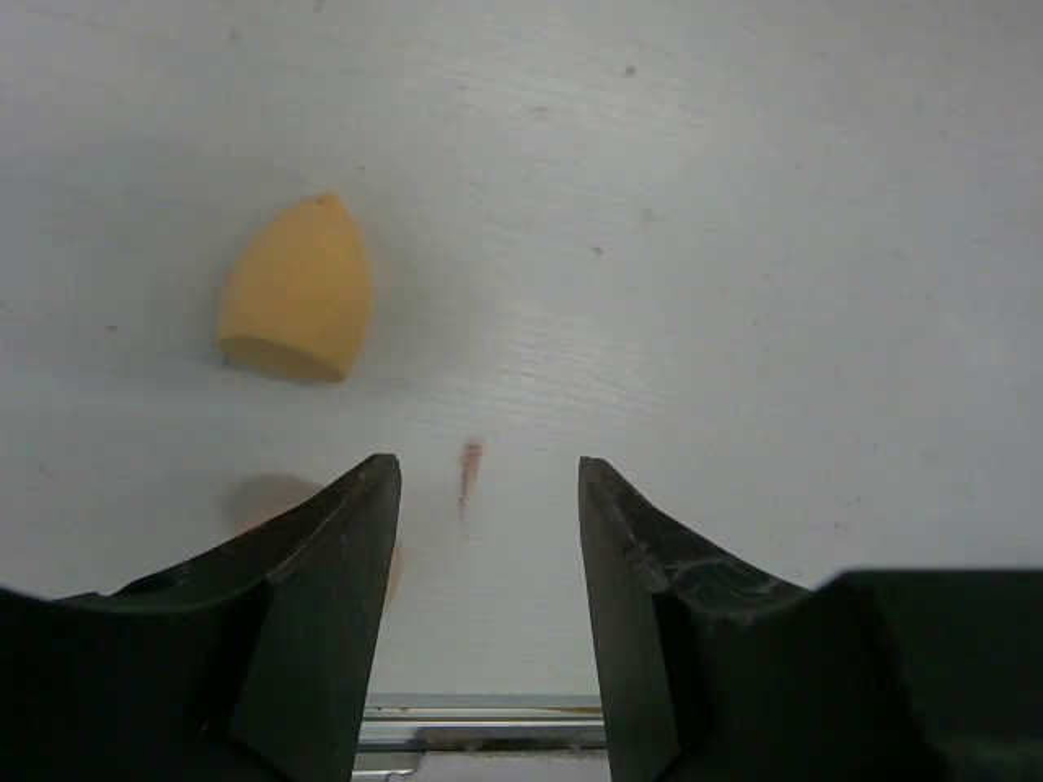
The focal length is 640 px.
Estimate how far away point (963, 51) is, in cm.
21.7
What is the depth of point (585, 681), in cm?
27.9
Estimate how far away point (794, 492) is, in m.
0.267
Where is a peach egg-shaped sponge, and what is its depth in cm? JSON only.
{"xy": [295, 302], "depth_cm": 16.5}
